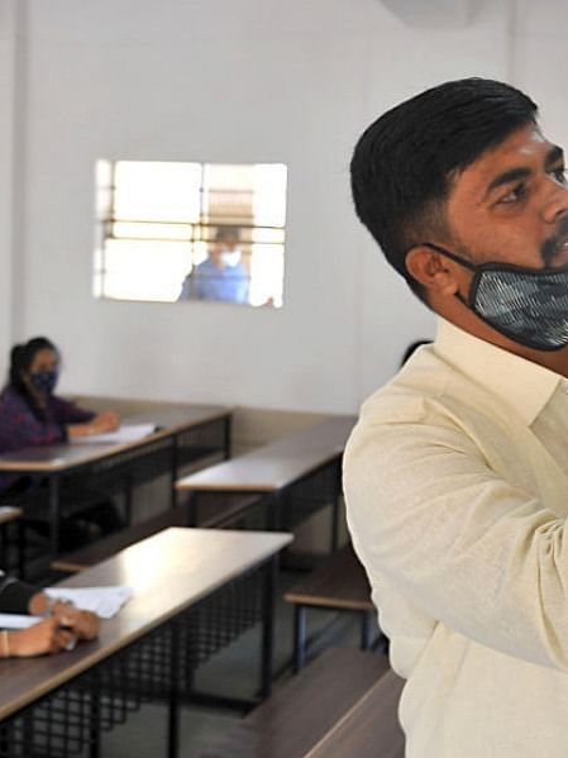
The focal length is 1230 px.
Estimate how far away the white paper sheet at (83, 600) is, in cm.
268.0
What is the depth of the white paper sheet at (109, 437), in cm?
520.3
